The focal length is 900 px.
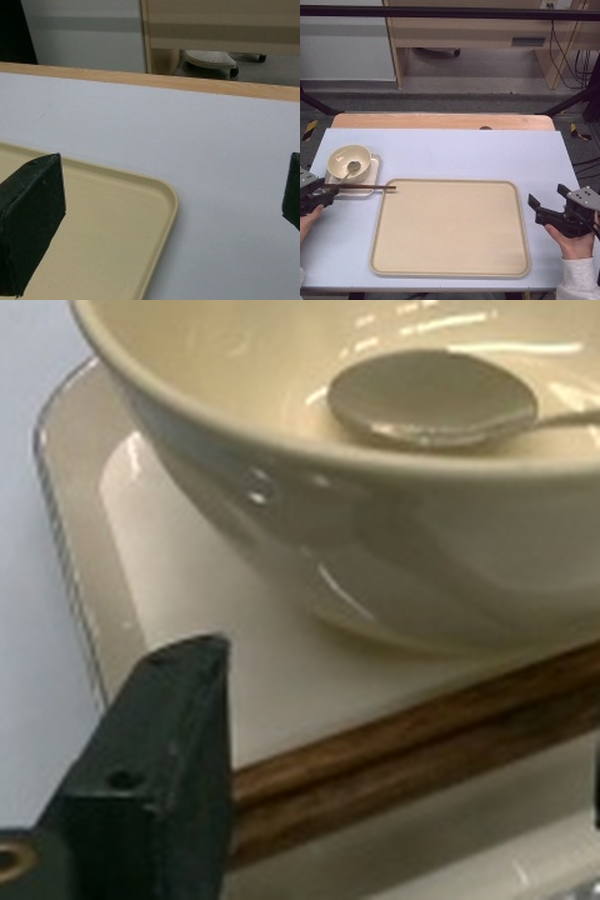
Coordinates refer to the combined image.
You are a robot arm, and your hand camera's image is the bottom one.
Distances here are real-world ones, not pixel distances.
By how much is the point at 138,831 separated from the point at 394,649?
98 mm

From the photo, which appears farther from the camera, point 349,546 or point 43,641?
point 43,641

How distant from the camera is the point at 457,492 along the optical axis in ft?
0.313

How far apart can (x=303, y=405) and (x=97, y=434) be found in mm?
49

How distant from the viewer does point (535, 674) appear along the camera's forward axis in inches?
4.98

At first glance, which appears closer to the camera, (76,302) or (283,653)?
(76,302)

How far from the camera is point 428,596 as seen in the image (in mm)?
117

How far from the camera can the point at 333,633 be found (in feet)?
0.539

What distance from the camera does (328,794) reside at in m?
0.119

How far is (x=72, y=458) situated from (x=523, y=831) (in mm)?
120

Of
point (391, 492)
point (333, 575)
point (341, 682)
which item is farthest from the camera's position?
point (341, 682)

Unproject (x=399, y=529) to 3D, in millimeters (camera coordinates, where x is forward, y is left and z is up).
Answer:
(104, -11, 8)

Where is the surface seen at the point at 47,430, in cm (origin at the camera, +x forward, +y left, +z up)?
(18.6, 5.1, 3.4)

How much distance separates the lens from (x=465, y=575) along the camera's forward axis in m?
0.111

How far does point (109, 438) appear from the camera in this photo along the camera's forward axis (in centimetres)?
20.4

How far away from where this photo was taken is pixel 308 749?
122mm

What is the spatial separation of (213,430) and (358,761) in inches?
1.87
